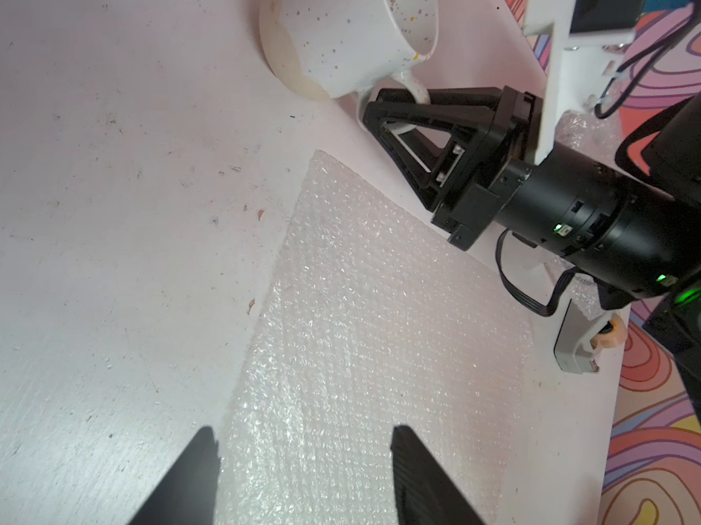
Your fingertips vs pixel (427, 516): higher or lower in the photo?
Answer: higher
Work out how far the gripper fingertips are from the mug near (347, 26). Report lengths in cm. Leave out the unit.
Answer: 20.9
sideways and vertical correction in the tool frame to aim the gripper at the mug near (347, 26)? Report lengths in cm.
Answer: right 2.7 and up 10.6
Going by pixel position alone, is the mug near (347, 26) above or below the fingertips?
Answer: above
